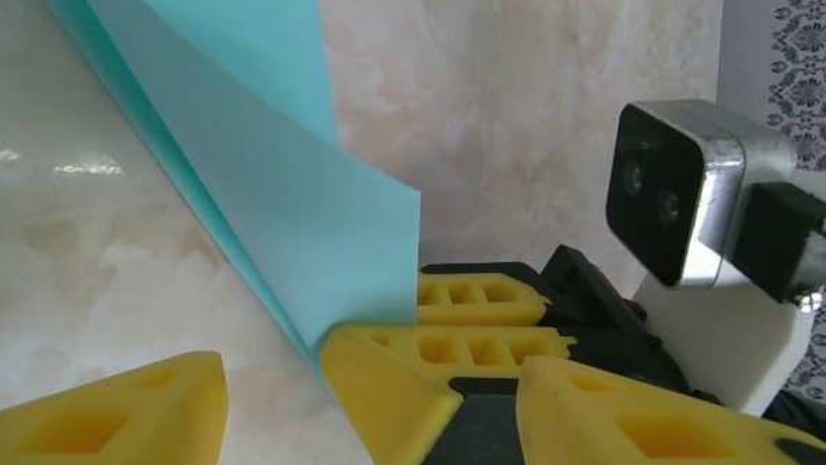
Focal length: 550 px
[request] In the gripper's own frame, what is the left/right and up/down move toward the paper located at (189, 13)? Reply in plain English.
[reply] Just 4.4 centimeters to the left and 5.0 centimeters up.
[request] Given the gripper's current pointing direction, how far ahead of the fingertips is the paper? Reply in plain English.
[reply] About 6.7 centimeters.
